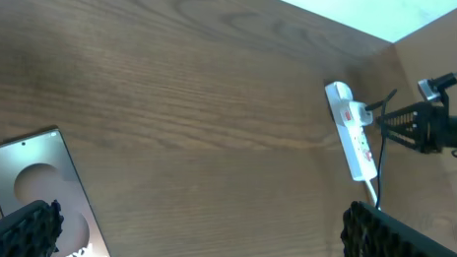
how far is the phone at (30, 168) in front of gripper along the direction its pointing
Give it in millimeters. About 188 mm, forward only.
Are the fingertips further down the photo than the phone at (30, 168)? Yes.
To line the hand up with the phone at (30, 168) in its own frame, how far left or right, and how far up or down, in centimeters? It's 17.3 cm to the left and 12.4 cm down in the gripper's frame.
